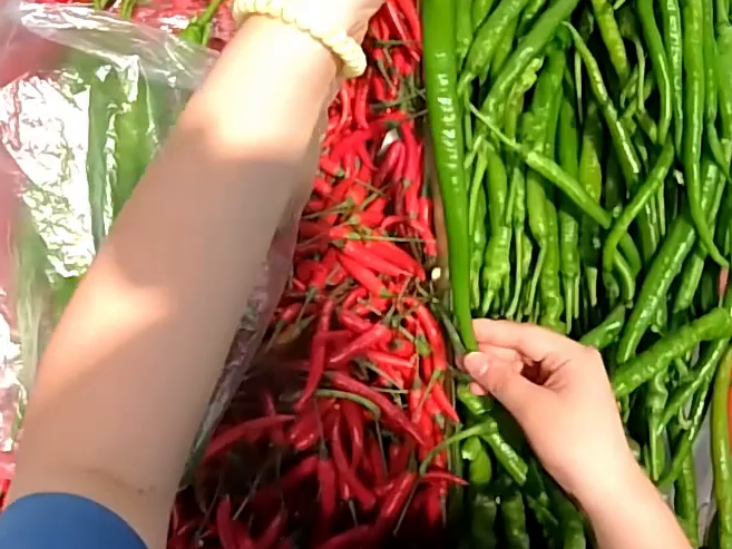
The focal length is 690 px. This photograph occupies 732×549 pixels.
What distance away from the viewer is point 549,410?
14.34 inches

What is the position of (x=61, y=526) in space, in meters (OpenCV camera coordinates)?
(-0.116, 0.093, 0.228)

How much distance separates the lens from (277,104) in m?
0.269

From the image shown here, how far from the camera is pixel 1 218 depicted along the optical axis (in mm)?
349

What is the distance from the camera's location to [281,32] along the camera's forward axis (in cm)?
26.4

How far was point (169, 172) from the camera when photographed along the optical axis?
26.1 centimetres

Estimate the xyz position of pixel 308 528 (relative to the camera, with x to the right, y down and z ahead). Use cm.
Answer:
(-3.7, 16.8, 43.2)

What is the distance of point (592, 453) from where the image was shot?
353mm

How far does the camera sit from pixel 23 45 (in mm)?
322

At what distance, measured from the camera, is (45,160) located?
13.38 inches

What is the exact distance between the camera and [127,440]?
0.261m

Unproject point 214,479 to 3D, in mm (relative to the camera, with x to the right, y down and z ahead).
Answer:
(-98, 132, 423)
